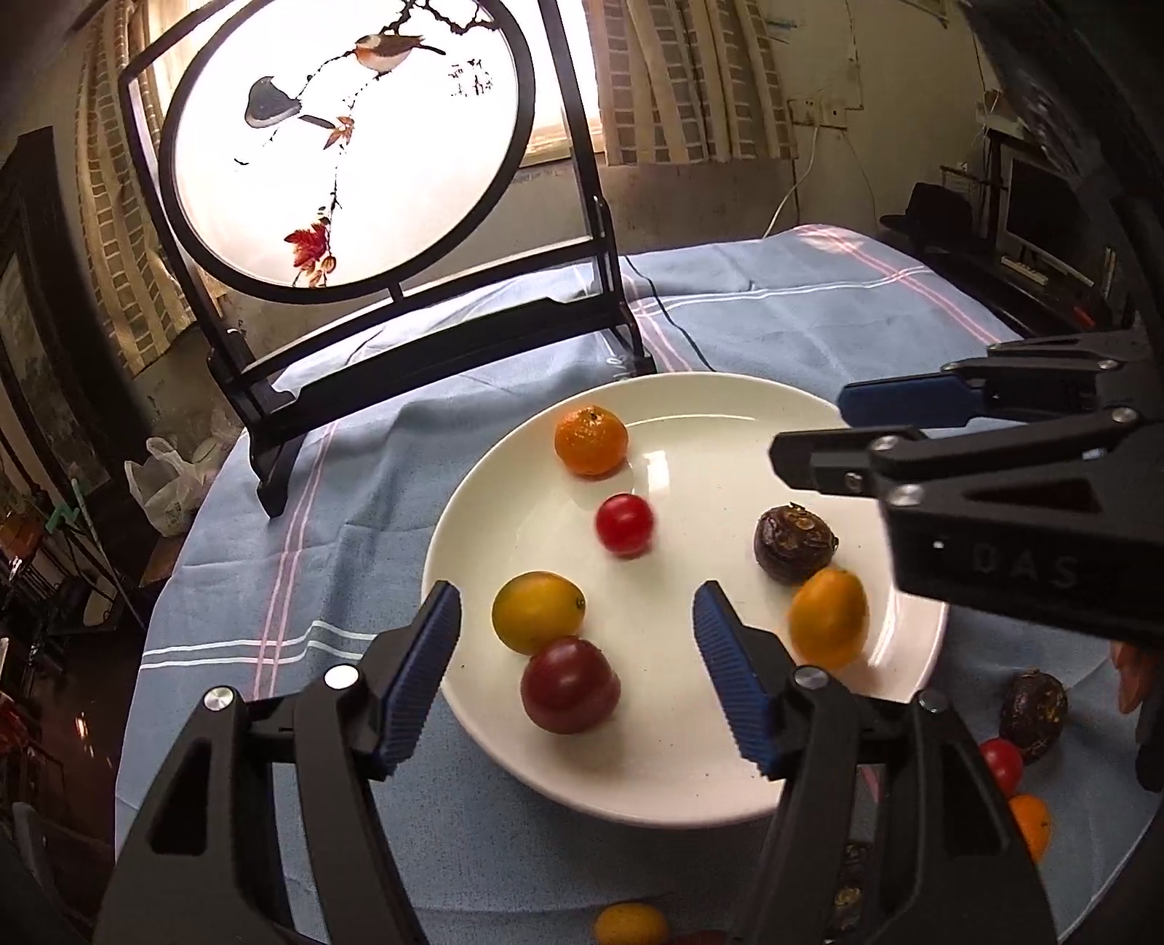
Estimate the red tomato's real width, not how big it looks in the image. Tell me briefly.
Answer:
About 1.2 inches across.
whats closer to the camera the brown wrinkled fruit at (x=795, y=535) or the orange fruit at (x=830, y=616)
Tell me briefly.
Answer:
That's the orange fruit.
Which is the more faraway one, the dark red fruit at (x=569, y=684) or the mandarin? Tell me briefly.
Answer:
The mandarin.
Please give distance of the white plate at (x=728, y=771) from the red tomato at (x=624, y=524). Tell me briefly.
Answer:
Approximately 4.9 inches.
Tell me which of the black-framed round bird screen and the white plate is more distant from the lens. Tell me briefly.
Answer:
That would be the black-framed round bird screen.
Where along the depth axis is the red tomato, counting from the camera? Tell me briefly.
Answer:
Looks like 8.4 inches.
